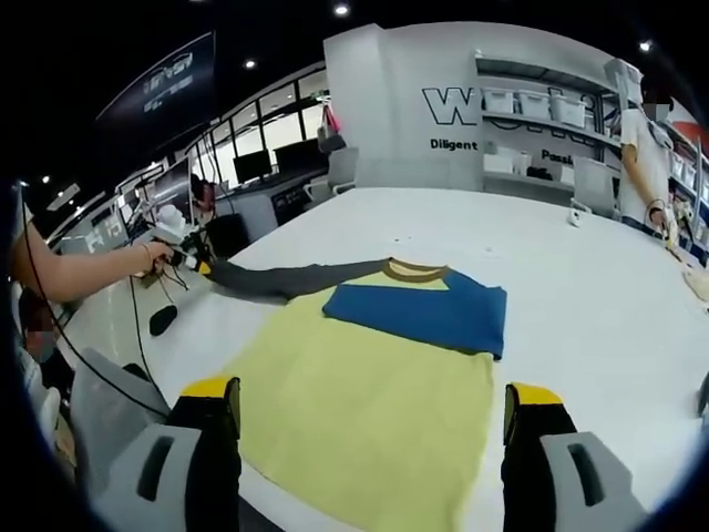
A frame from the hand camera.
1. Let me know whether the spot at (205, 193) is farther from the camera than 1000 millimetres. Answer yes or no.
yes
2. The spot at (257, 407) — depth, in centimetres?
23.8 centimetres
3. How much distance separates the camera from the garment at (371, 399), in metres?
0.241 metres
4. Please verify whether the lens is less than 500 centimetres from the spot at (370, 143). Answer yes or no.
yes
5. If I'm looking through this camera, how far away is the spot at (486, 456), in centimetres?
15.9 centimetres
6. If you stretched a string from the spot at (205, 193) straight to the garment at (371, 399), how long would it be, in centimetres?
332.2 centimetres
